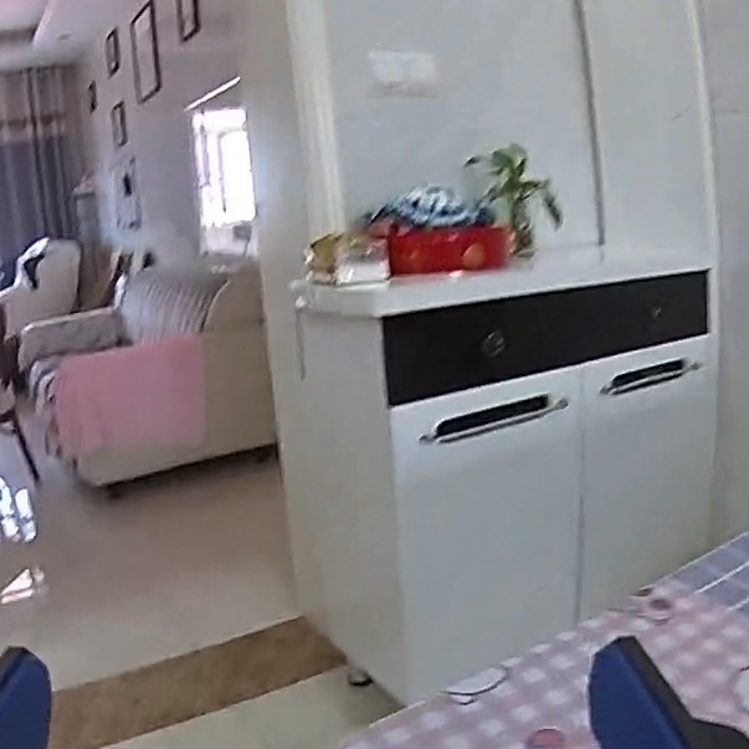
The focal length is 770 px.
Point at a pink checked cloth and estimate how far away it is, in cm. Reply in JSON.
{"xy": [119, 399], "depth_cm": 279.8}
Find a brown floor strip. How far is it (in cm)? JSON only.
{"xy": [139, 702], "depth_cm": 164.0}
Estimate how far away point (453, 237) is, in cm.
128.8
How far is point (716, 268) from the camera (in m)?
1.533
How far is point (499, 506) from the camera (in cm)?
136.4
